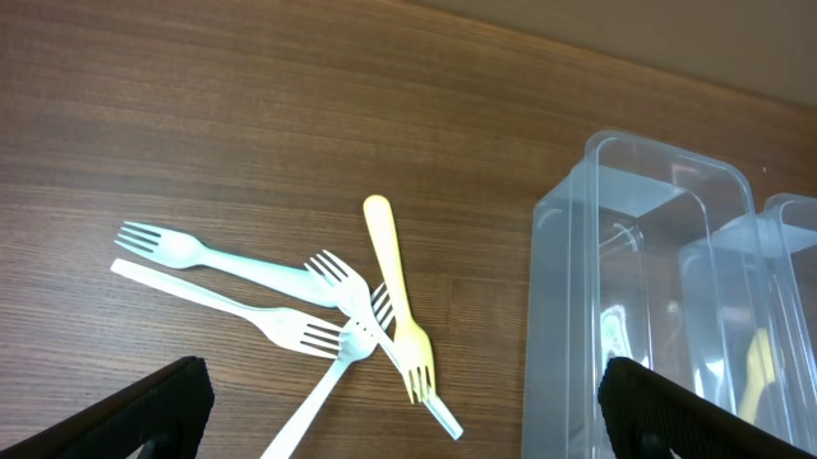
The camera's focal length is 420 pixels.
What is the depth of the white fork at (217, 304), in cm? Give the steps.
Real size ≈ 16.3 cm
Endpoints: (112, 269), (337, 344)
Apparent size = √((337 - 112)² + (344 - 269)²) = 237 px
Depth = focal length × real size / apparent size = 420 × 16.3 / 237 = 28.9 cm
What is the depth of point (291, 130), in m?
0.35
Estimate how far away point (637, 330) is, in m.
0.35
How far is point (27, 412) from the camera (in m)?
0.25
